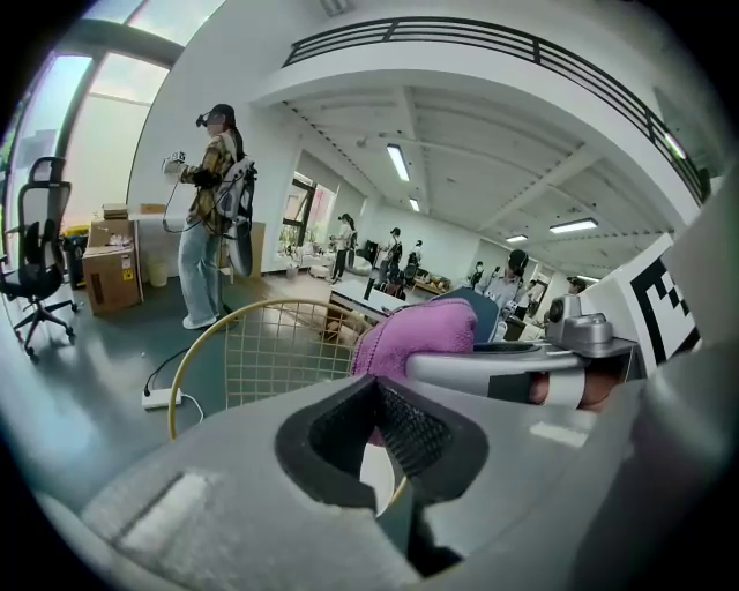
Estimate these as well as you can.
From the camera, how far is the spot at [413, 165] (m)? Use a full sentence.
The spot at [413, 165] lies at roughly 2.89 m from the camera.
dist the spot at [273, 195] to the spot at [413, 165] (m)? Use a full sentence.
The Euclidean distance from the spot at [273, 195] to the spot at [413, 165] measures 2.63 m.
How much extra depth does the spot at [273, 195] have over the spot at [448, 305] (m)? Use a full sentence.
The additional distance from the camera to the spot at [273, 195], beyond the spot at [448, 305], is 2.28 m.
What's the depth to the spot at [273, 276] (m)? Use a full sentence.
Looking through the camera, the spot at [273, 276] is about 2.90 m away.
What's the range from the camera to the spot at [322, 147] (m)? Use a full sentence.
In camera coordinates, the spot at [322, 147] has a depth of 2.73 m.
